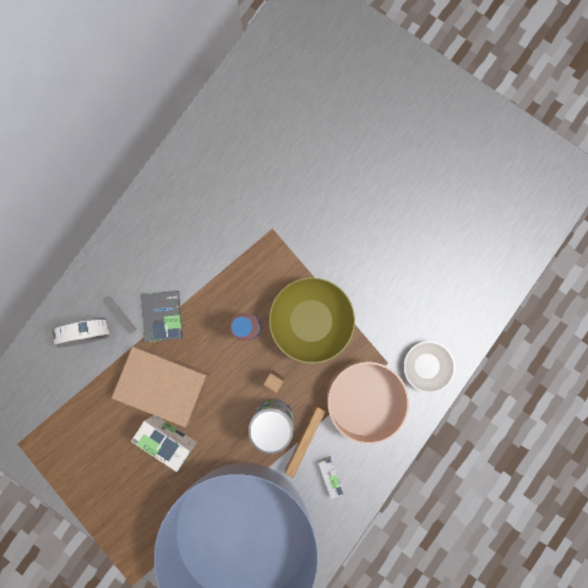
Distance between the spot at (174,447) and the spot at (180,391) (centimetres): 9 centimetres
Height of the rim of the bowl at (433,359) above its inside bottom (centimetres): 2 centimetres
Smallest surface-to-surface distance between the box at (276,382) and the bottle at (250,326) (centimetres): 6 centimetres
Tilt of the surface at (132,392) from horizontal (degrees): 0°
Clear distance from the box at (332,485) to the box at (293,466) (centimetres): 3 centimetres
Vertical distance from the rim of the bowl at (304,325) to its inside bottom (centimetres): 6 centimetres
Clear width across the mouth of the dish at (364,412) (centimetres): 12 centimetres
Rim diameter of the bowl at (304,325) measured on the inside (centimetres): 13 centimetres
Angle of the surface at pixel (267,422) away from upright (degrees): 90°
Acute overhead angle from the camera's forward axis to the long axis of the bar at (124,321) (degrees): 34°
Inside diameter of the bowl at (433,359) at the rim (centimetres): 8 centimetres
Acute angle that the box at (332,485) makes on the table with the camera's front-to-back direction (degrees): 15°
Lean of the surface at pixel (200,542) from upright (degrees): 90°
